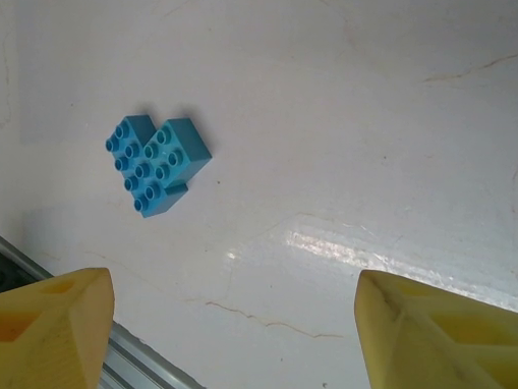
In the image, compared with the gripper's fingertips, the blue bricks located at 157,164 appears higher.
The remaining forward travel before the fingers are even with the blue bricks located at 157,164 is 15.1 centimeters.
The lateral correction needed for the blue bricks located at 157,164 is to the left.
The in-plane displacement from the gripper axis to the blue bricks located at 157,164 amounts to 4.8 centimeters to the left and 5.2 centimeters down.
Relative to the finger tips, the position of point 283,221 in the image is higher.
